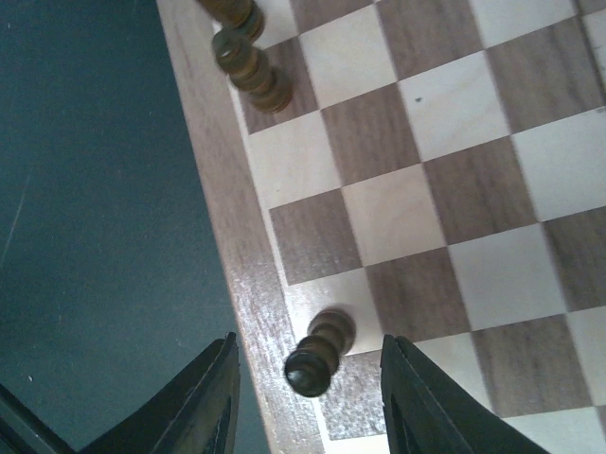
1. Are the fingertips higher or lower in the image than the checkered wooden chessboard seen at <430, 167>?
Lower.
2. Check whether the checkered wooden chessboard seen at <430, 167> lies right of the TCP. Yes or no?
Yes.
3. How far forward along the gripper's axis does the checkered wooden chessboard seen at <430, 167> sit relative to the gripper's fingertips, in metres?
0.055 m.
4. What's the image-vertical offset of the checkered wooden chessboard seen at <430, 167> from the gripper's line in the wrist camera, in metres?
Up 0.034 m.
